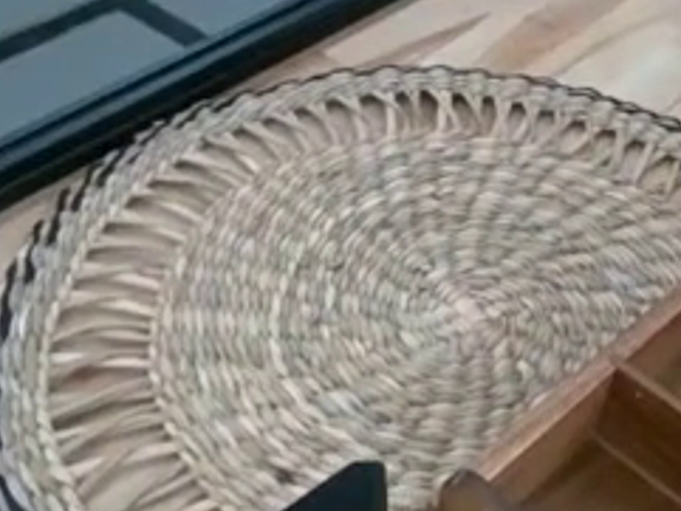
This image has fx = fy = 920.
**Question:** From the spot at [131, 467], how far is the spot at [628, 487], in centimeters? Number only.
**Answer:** 17.0

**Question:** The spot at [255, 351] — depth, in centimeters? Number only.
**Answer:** 35.3

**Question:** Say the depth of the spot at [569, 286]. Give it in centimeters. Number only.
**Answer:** 37.9

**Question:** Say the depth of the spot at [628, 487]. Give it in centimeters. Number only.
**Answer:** 30.0

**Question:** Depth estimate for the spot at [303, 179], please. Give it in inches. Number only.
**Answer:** 16.9

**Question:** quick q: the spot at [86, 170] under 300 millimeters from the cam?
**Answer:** No

